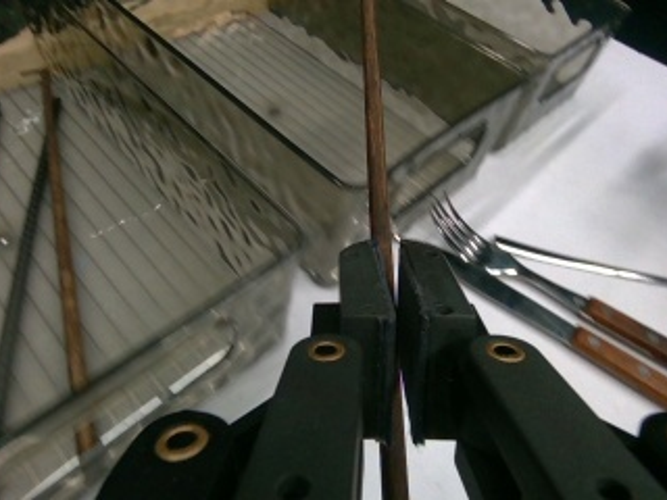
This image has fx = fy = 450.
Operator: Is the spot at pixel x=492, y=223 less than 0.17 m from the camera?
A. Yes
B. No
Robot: B. No
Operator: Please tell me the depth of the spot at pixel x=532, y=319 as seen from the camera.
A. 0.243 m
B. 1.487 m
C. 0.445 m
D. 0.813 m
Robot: A. 0.243 m
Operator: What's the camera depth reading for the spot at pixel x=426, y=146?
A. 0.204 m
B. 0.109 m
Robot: A. 0.204 m
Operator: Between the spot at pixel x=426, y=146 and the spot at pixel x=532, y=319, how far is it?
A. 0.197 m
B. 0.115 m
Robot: B. 0.115 m
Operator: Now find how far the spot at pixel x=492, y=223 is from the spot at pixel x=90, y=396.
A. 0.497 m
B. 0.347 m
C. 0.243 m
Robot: C. 0.243 m
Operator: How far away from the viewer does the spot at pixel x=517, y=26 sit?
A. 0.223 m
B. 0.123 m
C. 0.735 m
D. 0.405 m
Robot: D. 0.405 m
